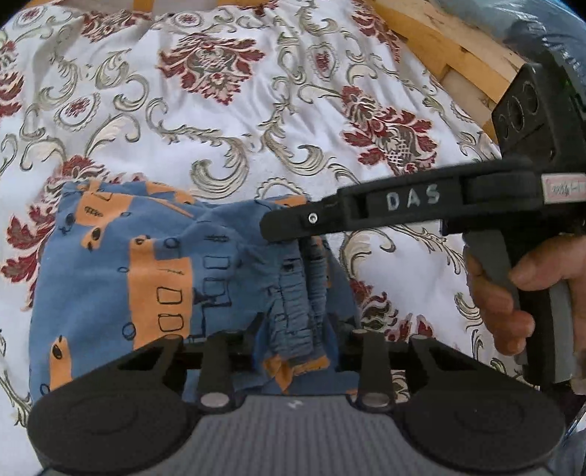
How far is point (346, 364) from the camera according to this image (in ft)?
0.274

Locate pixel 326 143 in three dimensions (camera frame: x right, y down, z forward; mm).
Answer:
(41, -116, 323)

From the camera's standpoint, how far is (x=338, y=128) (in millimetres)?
343

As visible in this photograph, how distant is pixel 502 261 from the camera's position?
0.382 ft

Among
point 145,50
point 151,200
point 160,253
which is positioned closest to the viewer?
point 160,253

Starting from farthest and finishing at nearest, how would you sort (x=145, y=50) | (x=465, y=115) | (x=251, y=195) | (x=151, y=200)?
(x=465, y=115), (x=145, y=50), (x=251, y=195), (x=151, y=200)

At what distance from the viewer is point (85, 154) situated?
23.1 centimetres

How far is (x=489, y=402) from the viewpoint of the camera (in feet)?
0.150

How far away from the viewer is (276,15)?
1.320ft

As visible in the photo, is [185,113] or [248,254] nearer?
[248,254]

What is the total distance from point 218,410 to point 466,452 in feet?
0.184

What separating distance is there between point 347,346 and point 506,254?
0.102m

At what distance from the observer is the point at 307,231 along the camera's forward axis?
0.132 m

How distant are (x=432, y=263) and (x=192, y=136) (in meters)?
0.293

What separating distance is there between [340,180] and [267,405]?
264 millimetres

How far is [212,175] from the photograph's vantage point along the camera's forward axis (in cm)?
25.0

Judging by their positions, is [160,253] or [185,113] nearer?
[160,253]

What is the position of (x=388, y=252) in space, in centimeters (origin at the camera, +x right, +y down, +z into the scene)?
(8.9, 1.3, 24.7)

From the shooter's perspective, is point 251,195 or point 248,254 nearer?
point 248,254

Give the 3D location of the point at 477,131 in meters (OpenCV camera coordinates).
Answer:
(0.274, -0.164, 0.325)

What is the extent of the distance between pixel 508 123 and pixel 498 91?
372 millimetres

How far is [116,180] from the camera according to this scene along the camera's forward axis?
0.713 ft

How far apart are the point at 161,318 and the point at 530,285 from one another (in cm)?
20.0
